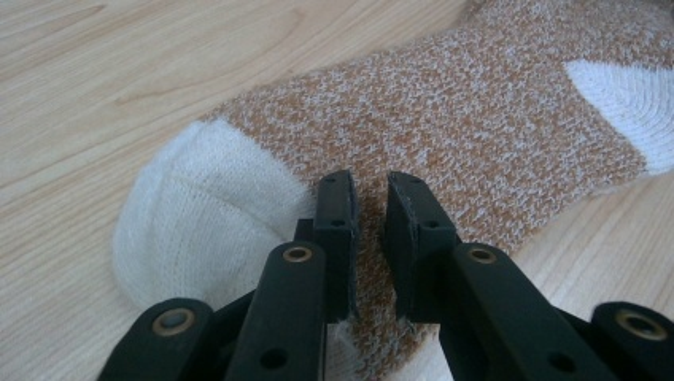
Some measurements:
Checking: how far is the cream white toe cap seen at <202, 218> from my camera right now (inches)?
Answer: around 3.8 inches
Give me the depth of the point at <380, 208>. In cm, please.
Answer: around 11.0 centimetres
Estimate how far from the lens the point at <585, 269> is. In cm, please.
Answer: around 12.9 centimetres
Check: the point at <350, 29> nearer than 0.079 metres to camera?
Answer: no
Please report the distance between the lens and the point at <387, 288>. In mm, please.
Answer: around 98 millimetres
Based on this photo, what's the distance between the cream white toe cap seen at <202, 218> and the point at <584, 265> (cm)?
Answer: around 13.7 centimetres
